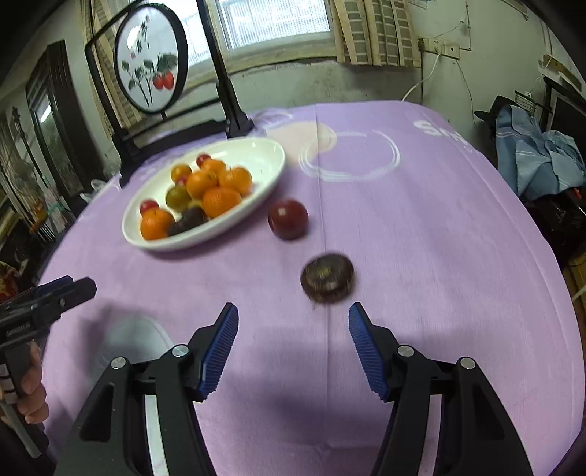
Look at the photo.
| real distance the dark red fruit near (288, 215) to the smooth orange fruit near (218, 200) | 7.7 centimetres |
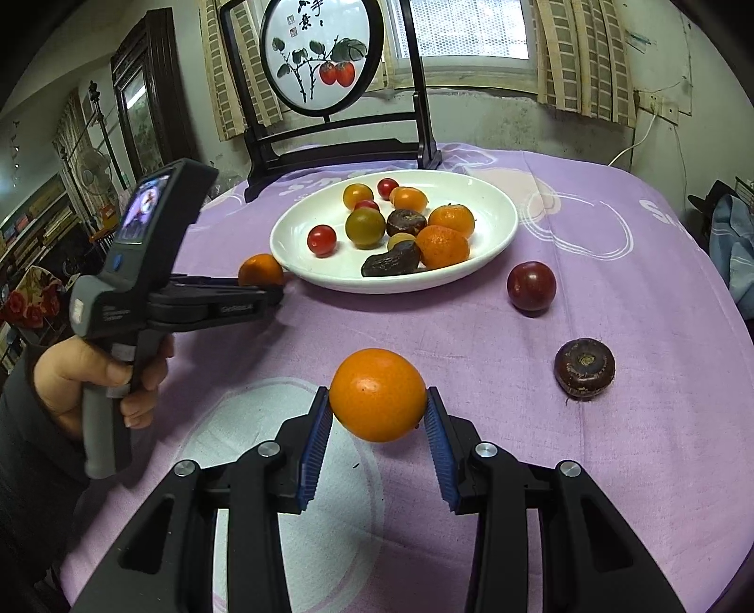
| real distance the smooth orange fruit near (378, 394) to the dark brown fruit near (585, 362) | 13.5 centimetres |
